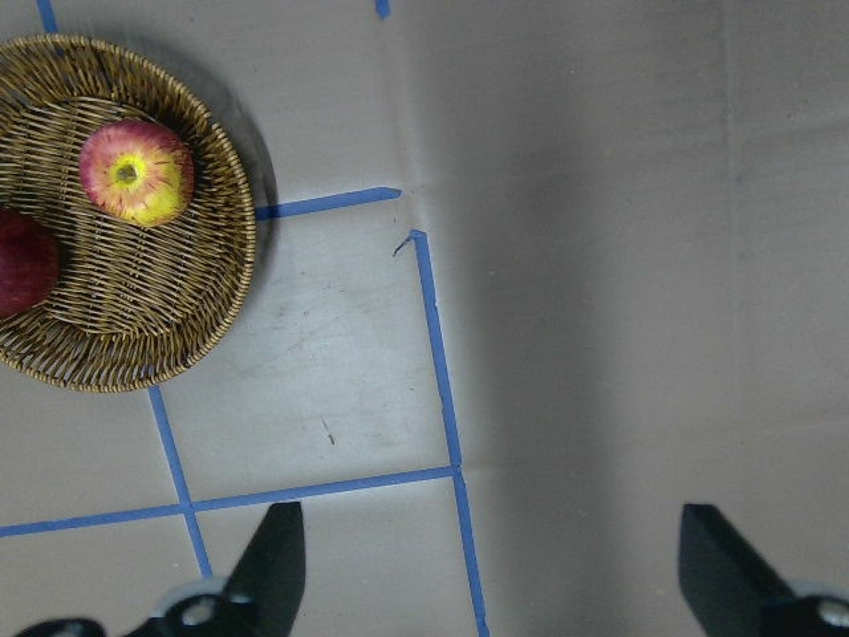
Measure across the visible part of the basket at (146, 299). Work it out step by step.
Physical size ≈ 23.9 cm
Edge pixels: (128, 52), (128, 389)
Size in pixels = 389 − 52 = 337 px
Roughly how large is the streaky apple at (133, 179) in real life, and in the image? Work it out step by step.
Physical size ≈ 6.6 cm
Edge pixels: (121, 218), (153, 122)
Size in pixels = √((153 − 121)² + (218 − 122)²) = 101 px
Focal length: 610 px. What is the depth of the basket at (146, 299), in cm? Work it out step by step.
Depth = focal length × physical size / size in pixels = 610 × 23.9 / 337 = 43.3 cm
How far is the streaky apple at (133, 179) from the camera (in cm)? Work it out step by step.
Depth = focal length × physical size / size in pixels = 610 × 6.6 / 101 = 39.9 cm
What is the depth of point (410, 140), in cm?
45.4
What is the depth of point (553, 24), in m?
0.435
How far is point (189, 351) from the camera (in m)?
0.464
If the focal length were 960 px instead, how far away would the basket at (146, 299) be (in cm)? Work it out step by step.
Depth = focal length × physical size / size in pixels = 960 × 23.9 / 337 = 68.1 cm
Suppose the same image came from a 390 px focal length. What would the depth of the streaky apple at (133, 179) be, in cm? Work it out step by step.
Depth = focal length × physical size / size in pixels = 390 × 6.6 / 101 = 25.5 cm
